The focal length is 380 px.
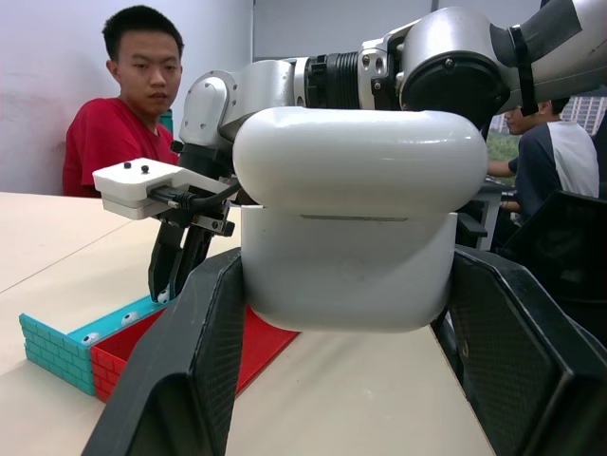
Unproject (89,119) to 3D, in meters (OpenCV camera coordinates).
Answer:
(-0.533, -0.278, 0.923)

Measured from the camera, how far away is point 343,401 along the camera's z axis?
255 mm

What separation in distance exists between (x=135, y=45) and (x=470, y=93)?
889 millimetres

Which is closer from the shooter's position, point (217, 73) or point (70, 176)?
point (217, 73)

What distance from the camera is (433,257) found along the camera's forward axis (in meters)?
0.084

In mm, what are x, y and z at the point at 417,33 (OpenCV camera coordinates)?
(85, -145, 272)

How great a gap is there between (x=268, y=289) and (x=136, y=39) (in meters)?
1.006

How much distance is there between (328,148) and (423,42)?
0.782 ft

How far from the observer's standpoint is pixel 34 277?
0.409 m

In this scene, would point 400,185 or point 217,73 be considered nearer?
point 400,185

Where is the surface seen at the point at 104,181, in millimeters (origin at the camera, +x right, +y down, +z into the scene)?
(-129, -31, 242)

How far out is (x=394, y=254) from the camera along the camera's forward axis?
3.30 inches

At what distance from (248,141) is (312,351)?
0.259 meters

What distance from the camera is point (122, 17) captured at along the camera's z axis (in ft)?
2.878

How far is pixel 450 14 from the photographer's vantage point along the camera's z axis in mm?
264

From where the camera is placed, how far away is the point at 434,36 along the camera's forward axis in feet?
0.848

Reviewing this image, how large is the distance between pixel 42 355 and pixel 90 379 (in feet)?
0.176

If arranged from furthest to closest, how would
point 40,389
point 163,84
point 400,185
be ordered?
point 163,84 → point 40,389 → point 400,185

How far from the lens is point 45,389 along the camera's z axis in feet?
0.807

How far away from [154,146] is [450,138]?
105.5 cm

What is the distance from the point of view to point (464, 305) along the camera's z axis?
8.4cm

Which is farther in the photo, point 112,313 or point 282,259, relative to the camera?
point 112,313

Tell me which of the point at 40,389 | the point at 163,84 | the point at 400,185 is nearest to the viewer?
the point at 400,185
